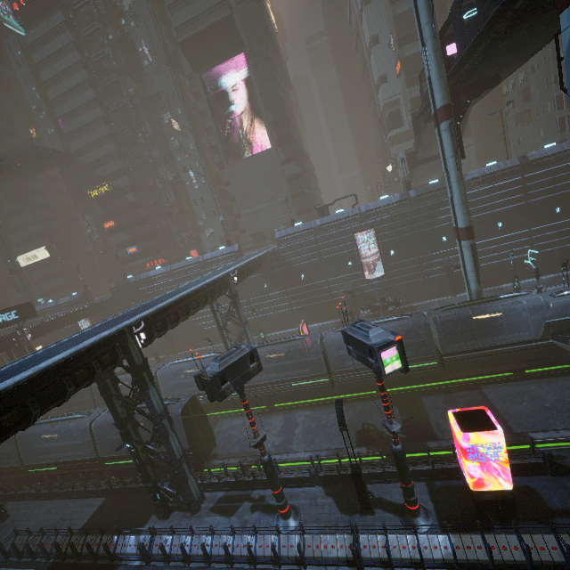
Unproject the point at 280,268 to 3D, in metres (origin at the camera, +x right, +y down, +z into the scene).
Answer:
(-0.56, -2.32, 40.16)

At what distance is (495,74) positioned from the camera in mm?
20172

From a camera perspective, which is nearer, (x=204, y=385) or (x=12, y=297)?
(x=204, y=385)

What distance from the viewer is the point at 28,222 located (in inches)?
2482

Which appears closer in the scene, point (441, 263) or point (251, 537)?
point (251, 537)

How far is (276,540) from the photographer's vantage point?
13.0m

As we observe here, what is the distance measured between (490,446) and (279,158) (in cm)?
4652

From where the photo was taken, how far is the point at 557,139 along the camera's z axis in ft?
135

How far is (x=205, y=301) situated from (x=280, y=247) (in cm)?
1925

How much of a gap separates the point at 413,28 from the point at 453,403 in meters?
53.9

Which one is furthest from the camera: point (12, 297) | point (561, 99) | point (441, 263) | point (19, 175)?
point (12, 297)

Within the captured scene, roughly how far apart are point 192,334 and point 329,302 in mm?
22697

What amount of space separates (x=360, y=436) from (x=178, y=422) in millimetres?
13188

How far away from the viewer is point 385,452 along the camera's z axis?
17.3 m

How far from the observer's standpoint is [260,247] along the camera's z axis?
52.3 metres

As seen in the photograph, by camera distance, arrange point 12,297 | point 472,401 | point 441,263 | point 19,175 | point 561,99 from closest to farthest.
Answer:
1. point 472,401
2. point 441,263
3. point 561,99
4. point 19,175
5. point 12,297

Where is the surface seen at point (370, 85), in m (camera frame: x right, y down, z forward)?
(17.34, -40.57, 58.09)

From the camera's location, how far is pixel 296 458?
18969 millimetres

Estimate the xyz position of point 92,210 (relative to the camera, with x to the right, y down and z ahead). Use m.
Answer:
(-38.94, -15.02, 57.56)

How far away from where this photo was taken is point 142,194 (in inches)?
2101

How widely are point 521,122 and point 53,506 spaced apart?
7914 centimetres

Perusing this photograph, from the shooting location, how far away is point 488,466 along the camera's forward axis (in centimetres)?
1287

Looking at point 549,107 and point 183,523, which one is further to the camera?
point 549,107
